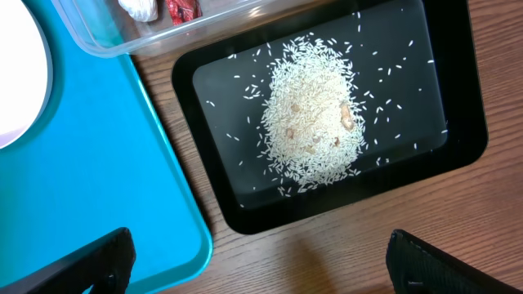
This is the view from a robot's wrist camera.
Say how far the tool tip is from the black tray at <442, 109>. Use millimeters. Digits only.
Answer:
287
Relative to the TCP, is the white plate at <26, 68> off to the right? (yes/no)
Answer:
no
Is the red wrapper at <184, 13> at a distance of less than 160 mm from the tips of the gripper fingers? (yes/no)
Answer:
no
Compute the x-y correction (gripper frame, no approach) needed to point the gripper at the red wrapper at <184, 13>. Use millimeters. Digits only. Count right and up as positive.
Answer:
(-72, 82)
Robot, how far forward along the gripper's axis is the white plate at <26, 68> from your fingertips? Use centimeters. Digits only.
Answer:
19.7
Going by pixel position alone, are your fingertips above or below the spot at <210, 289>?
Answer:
above
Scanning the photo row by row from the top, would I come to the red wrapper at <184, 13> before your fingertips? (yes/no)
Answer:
yes
